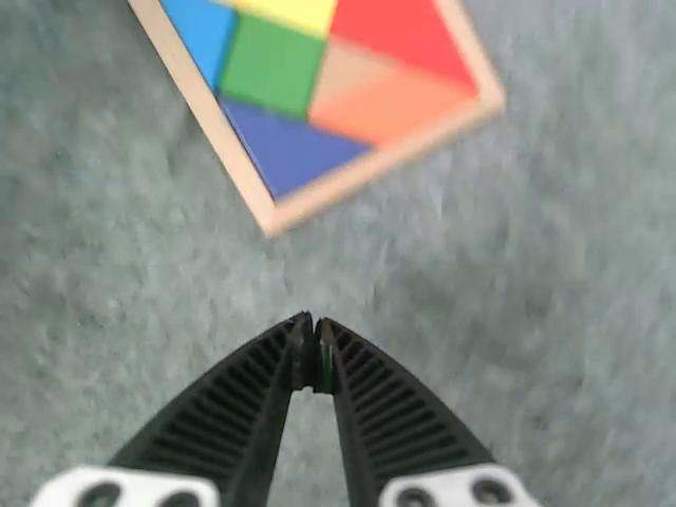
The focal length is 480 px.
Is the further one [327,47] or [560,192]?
[560,192]

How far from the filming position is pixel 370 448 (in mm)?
84

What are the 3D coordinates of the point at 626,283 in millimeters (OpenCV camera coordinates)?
(147, 18, 242)

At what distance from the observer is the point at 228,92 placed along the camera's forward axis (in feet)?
0.671

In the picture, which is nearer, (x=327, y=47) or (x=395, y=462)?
(x=395, y=462)

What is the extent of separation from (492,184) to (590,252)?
2.43 inches

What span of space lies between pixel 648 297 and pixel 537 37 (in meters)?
0.141

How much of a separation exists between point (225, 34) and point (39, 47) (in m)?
0.075

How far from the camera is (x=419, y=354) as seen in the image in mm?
224

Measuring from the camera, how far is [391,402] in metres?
0.095

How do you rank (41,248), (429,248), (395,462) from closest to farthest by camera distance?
(395,462) < (41,248) < (429,248)

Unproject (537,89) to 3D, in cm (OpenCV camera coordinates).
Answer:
(9.7, -7.6, 23.0)

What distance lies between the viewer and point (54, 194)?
0.195m

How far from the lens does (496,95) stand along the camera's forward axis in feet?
0.743

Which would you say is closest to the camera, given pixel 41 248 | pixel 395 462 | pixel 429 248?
pixel 395 462

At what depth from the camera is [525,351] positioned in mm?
233

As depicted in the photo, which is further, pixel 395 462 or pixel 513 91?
pixel 513 91

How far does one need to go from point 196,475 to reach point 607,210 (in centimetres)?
23.2

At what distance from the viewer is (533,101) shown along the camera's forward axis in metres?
0.230

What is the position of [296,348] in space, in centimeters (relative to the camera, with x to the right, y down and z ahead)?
(-0.9, 2.4, 11.5)

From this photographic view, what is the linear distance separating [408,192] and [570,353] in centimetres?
11.4

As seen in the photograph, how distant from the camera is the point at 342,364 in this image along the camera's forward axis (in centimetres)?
10.9

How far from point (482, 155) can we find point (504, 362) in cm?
9.9
